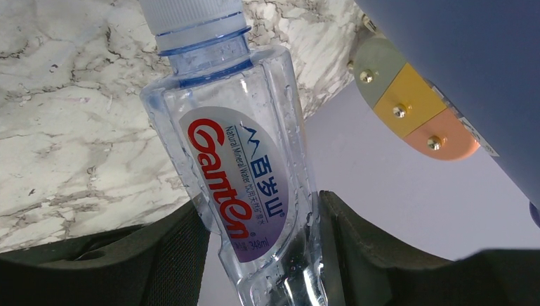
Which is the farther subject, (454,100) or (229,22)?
(454,100)

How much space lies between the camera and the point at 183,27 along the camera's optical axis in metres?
0.086

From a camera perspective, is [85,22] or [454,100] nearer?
[85,22]

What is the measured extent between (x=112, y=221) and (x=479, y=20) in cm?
45.5

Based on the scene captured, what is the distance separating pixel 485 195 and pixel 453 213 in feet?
0.269

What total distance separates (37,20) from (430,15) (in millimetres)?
203

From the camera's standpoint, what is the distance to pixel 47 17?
15.6 centimetres

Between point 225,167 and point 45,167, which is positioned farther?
point 45,167

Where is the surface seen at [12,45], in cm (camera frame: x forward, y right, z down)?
(15.5, -12.8, -5.3)

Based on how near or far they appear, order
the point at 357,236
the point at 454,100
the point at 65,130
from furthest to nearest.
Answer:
the point at 65,130 → the point at 454,100 → the point at 357,236

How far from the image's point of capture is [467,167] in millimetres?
694

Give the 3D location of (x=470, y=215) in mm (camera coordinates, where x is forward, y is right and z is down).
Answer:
(683, 464, 145)

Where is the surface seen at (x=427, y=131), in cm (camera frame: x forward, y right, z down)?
(47.7, 25.1, -3.5)

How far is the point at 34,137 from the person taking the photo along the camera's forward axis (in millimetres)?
213

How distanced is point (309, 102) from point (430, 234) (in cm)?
42.5

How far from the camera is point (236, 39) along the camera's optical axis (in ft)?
0.302

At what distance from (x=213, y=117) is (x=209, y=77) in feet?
0.039

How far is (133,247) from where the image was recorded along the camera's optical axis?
3.11 inches

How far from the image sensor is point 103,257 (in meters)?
0.070

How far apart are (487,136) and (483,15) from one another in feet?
0.259

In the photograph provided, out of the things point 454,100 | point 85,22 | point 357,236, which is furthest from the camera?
point 454,100

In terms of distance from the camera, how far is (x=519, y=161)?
17.3 cm

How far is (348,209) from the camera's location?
0.112 m
